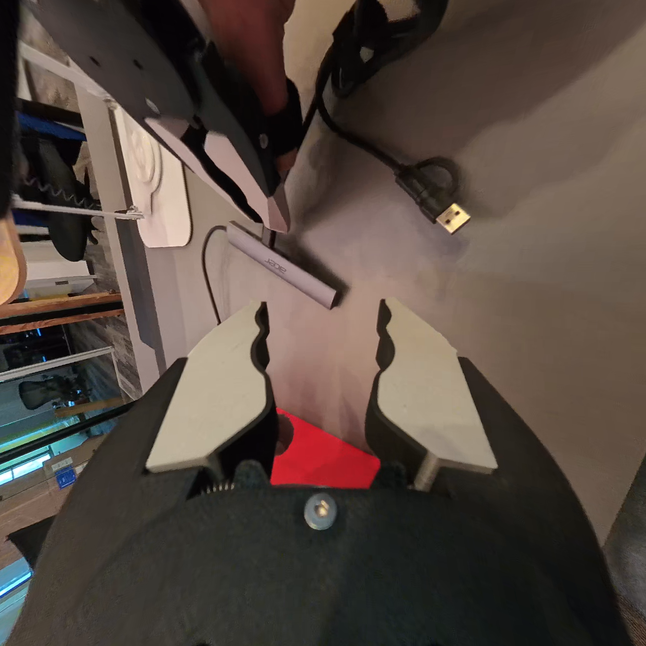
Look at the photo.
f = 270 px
Measured in 3D, the distance from pixel (573, 352) to pixel (99, 468) is 7.6 in.
Seen from the camera, pixel (306, 145) lies at a depth of 8.2 in.
As far as I can tell, pixel (99, 468) is 2.3 in from the camera.
In this photo, of pixel (59, 462) and pixel (283, 621), the more distant one is pixel (59, 462).
Taking pixel (424, 449) as the reference, pixel (593, 311) is farther away by 2.6 in.
